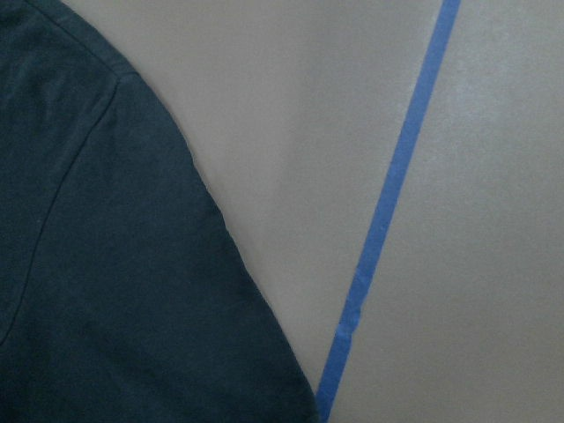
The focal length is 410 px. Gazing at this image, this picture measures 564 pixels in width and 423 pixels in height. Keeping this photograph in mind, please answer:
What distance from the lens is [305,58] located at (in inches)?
9.94

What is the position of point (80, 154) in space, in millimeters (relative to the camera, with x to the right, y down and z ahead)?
(-126, -35, 255)

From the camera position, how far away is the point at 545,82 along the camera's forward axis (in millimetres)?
231

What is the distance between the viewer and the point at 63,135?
0.26 meters

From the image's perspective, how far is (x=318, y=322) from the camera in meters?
0.22

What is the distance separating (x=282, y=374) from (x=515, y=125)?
188 millimetres

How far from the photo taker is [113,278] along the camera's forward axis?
0.24m

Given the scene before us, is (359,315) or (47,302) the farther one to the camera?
(47,302)

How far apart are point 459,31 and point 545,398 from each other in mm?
206

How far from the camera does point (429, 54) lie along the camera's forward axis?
0.24 m

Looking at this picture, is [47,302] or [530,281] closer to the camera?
[530,281]

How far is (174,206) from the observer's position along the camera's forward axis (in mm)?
245

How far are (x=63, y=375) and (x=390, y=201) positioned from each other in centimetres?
21.2

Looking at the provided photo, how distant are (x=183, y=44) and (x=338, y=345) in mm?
209

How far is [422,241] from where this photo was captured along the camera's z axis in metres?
0.22

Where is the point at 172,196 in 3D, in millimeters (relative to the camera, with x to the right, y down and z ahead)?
(-67, -8, 246)

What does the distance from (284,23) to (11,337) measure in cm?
25.3

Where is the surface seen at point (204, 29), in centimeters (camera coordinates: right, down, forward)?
(-5.1, -11.8, 26.6)

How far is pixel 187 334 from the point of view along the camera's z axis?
0.23 meters

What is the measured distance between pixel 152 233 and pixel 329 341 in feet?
0.39
